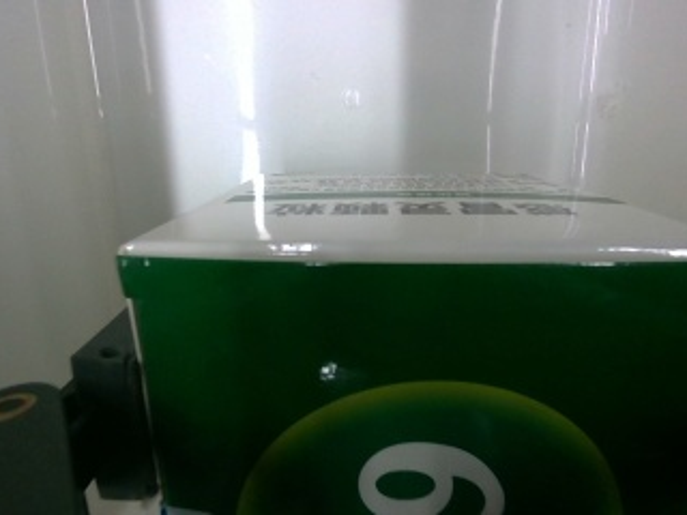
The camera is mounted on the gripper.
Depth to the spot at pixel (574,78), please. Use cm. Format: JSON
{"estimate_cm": 14.3}

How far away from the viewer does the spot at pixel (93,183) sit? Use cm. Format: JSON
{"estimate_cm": 15.2}

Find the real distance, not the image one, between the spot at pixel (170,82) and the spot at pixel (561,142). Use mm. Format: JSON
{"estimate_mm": 125}

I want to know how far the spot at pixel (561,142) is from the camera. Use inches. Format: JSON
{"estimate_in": 5.9}

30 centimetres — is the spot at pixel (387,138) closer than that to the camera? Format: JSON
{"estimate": true}

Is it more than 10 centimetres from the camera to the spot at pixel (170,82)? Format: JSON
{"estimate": true}

